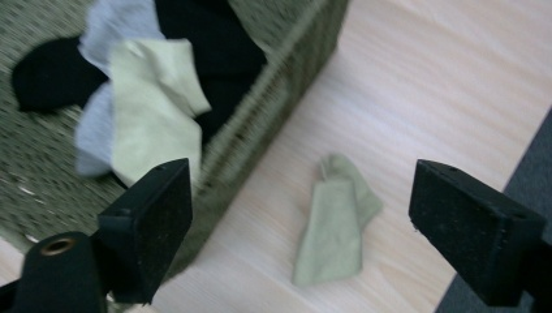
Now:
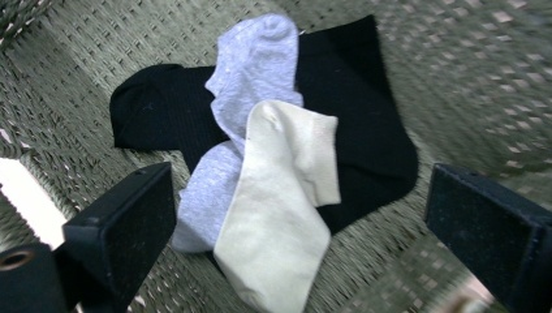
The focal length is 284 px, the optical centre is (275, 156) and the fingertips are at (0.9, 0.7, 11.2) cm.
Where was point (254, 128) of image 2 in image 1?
[117, 56]
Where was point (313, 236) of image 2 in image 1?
[185, 132]
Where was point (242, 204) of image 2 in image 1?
[124, 120]
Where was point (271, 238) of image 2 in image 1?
[155, 144]
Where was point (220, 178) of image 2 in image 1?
[103, 105]
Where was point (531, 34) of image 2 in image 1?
out of view
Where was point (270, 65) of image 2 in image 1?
[132, 16]
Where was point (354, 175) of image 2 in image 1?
[218, 83]
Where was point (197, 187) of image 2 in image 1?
[86, 118]
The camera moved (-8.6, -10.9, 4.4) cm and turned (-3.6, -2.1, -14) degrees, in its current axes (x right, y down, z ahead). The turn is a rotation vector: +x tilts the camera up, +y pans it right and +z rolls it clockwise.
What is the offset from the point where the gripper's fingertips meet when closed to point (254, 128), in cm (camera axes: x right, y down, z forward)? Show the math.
Same point in image 1: (117, 56)
Lens distortion: small
With the camera's turn undone = (117, 56) rotated by (3.6, 2.1, 14) degrees = (157, 3)
Shift in y = 3 − 128 = -125 px
Pixels from centre = 3 − 156 = -153 px
Depth = (focal length × move down − pixels from centre × move ahead) / shift = (284 × (-10.9) − (-153) × 4.4) / (-125) = (-3095.6 − (-673.2)) / (-125) = -2422.4 / (-125) = 19.4 cm
Right of the camera = (x − centre x) × depth / focal length = (254 − 275) × 19.4 / 284 = -1.4 cm
Down from the camera = (y − centre y) × depth / focal length = (128 − 156) × 19.4 / 284 = -1.9 cm
Offset = (right, down, depth) − fingertips = (-1.4, -1.9, 19.4) − (0.9, 0.7, 11.2) = (-2.3, -2.6, 8.2) cm
Between the fingers? no
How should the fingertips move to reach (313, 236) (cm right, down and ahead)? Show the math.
Same point in image 1: (185, 132)
Lens distortion: small
With the camera's turn undone = (185, 132) rotated by (3.6, 2.1, 14) degrees = (206, 95)
Shift in y = 95 − 236 = -141 px
Pixels from centre = 95 − 156 = -61 px
Depth = (focal length × move down − pixels from centre × move ahead) / shift = (284 × (-10.9) − (-61) × 4.4) / (-141) = (-3095.6 − (-268.4)) / (-141) = -2827.2 / (-141) = 20.1 cm
Right of the camera = (x − centre x) × depth / focal length = (313 − 275) × 20.1 / 284 = 2.7 cm
Down from the camera = (y − centre y) × depth / focal length = (236 − 156) × 20.1 / 284 = 5.7 cm
Offset = (right, down, depth) − fingertips = (2.7, 5.7, 20.1) − (0.9, 0.7, 11.2) = (1.8, 5.0, 8.9) cm
Between the fingers? no
